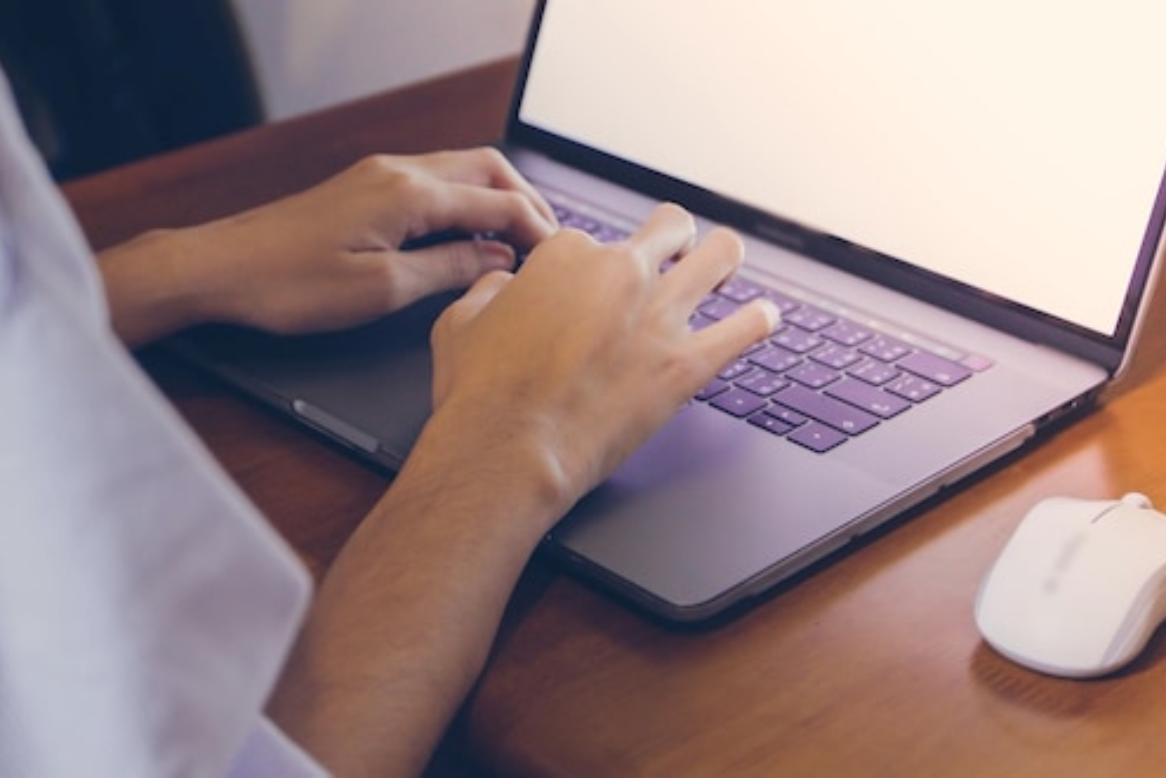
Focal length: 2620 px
Query: What's the distance from my viewpoint to the keyboard key at (825, 409)?
Result: 115.1 centimetres
Query: how long is the thing, the keyboard key at (825, 409)
Result: 4.4 centimetres
